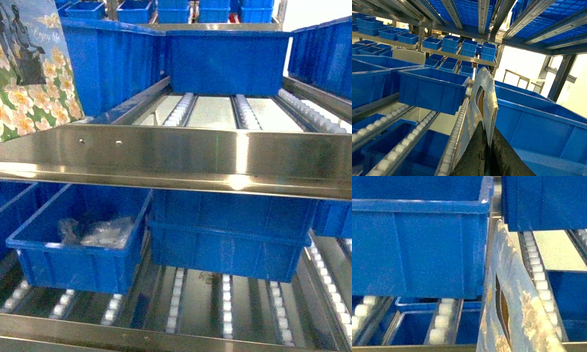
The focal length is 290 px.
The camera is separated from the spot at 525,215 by 798 millimeters.
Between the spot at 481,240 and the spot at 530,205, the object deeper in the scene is the spot at 530,205.
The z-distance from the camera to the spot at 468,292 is 494 millimeters.
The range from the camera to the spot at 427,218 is 448 millimeters.
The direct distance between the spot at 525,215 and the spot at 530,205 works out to 31 millimeters.
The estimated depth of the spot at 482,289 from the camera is 499 millimeters.
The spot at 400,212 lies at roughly 438 millimeters from the camera.
